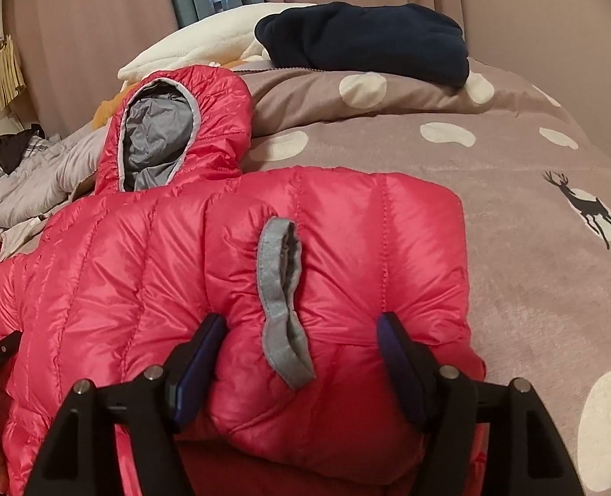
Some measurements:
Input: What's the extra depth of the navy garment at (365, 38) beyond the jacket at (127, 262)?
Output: 15.1 centimeters
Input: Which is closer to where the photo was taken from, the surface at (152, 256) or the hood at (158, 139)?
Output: The surface at (152, 256)
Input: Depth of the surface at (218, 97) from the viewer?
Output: 23.5 centimeters
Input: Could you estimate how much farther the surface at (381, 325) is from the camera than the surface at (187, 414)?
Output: 3.7 centimeters
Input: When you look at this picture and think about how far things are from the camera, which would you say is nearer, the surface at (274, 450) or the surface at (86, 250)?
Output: The surface at (274, 450)
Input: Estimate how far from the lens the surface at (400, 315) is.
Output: 10.7 centimeters
